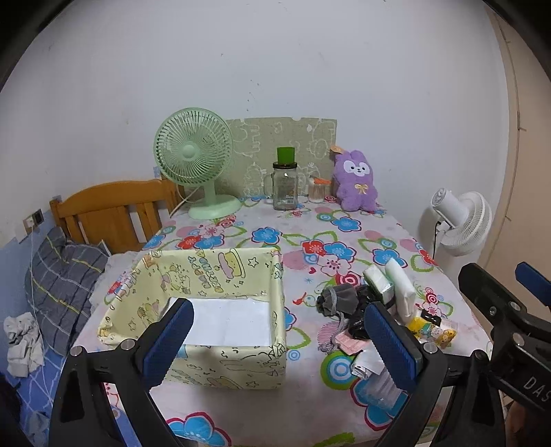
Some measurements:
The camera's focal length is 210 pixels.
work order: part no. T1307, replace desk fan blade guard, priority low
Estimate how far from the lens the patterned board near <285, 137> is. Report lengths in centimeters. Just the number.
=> 66.3
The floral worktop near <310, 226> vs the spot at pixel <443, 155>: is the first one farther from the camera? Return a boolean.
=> False
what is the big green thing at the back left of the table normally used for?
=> blowing air to cool people
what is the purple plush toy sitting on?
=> the purple plush toy is sitting on the table with the flowery cover.
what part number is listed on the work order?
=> the part number listed is T1307.
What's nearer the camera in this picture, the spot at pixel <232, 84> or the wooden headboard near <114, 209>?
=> spot at pixel <232, 84>
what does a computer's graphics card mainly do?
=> renders images for the display
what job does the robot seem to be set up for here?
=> it looks set up to pick up the items piled on the table and put them in the box.
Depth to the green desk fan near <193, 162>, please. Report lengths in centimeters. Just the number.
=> 47.7
